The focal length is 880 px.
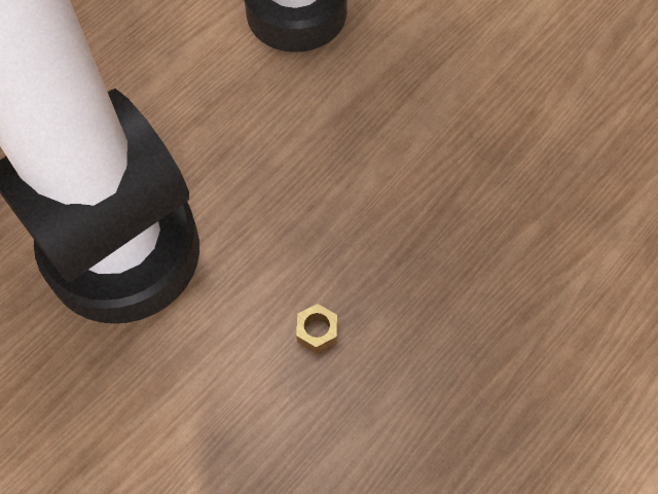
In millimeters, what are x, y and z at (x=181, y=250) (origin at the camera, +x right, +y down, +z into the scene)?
(-95, 2, 565)

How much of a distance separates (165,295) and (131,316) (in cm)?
2.6

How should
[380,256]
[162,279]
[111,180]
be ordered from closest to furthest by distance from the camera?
[111,180] → [162,279] → [380,256]

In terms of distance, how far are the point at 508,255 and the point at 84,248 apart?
28.1 centimetres

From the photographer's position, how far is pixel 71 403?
55.8 centimetres

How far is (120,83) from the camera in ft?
2.180

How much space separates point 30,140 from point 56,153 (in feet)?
0.054

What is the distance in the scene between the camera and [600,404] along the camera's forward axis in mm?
556

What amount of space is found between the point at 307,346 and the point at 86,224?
6.50 inches

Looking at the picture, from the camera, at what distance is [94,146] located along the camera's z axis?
1.460 ft

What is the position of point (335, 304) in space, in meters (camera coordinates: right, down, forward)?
(0.004, 0.038, 0.587)

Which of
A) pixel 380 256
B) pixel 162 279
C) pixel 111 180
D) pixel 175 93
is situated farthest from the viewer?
pixel 175 93

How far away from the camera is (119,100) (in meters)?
0.498

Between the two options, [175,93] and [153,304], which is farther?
[175,93]

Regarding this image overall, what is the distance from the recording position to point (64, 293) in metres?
0.555

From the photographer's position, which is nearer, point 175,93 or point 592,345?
point 592,345

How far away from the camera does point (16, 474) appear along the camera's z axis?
539 millimetres

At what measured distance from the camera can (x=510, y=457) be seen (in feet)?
1.779

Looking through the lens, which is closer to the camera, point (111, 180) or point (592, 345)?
point (111, 180)

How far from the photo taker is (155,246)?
0.567m

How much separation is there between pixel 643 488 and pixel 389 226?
0.232 metres

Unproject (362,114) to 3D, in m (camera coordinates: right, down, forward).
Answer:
(0.025, -0.098, 0.651)

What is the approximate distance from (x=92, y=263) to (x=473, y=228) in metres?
0.259
